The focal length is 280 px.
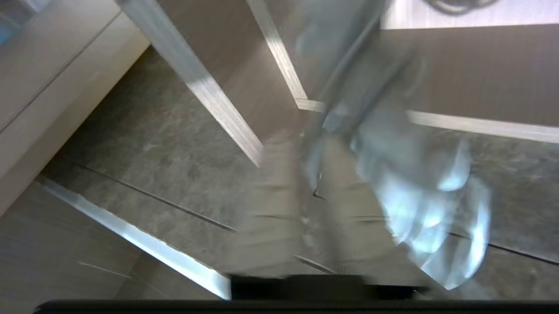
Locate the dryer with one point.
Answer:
(419, 182)

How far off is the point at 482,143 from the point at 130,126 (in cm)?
65.1

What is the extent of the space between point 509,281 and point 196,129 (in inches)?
19.73

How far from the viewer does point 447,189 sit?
1.002 ft

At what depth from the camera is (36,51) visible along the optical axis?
0.596 m

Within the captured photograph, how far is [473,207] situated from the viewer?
0.998 feet

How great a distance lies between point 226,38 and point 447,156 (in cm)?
28.7

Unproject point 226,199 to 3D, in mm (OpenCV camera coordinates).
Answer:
(-83, 65, 430)

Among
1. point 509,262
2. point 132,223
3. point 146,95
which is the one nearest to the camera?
point 509,262

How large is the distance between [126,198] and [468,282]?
0.524 m

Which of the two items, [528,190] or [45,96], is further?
[45,96]

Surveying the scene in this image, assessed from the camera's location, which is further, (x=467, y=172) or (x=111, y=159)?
(x=111, y=159)

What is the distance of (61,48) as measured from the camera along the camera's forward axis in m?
0.566

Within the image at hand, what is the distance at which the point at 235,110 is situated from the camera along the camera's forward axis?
0.835ft

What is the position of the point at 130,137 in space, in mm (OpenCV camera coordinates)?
(-324, -43, 608)

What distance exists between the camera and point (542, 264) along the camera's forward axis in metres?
0.259

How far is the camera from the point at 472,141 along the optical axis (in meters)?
0.346

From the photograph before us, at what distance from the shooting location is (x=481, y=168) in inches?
12.74
